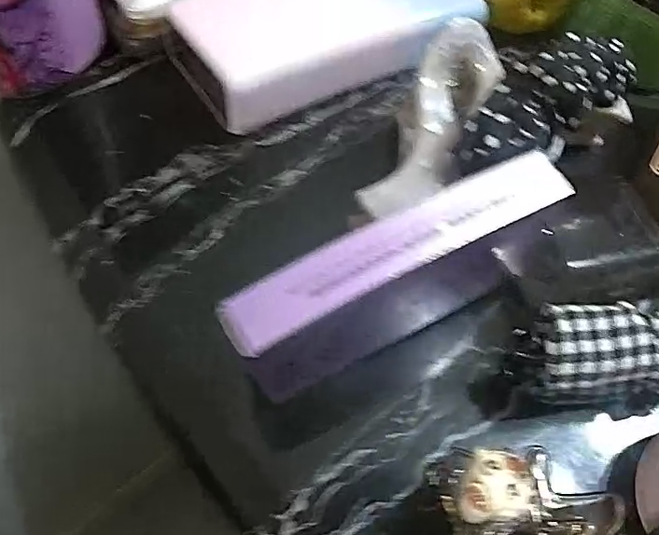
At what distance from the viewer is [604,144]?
228 mm

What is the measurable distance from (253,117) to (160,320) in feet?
0.263

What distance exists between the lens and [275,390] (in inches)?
5.82

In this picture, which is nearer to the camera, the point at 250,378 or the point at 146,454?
the point at 250,378

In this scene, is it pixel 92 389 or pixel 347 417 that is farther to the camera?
pixel 92 389

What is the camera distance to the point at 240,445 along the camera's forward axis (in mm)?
157

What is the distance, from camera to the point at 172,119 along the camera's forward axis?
22.1 centimetres

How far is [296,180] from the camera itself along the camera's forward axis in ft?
0.675

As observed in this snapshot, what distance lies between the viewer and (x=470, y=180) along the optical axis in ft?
0.445

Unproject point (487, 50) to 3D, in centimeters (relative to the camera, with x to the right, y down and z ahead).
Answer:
(5.2, -8.1, 19.3)

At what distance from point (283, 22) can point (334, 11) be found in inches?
0.81

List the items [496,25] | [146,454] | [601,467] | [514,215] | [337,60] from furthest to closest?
[146,454] > [496,25] > [337,60] > [601,467] > [514,215]

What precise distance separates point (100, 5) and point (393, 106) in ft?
0.493

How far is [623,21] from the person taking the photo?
0.221 meters

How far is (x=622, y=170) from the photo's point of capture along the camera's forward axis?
0.724 ft

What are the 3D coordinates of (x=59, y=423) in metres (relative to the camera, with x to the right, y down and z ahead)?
(-0.281, 0.139, 0.525)

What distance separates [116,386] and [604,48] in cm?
53.6

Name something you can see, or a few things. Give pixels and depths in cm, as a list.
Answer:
- black marble table (341, 387): 16.7 cm
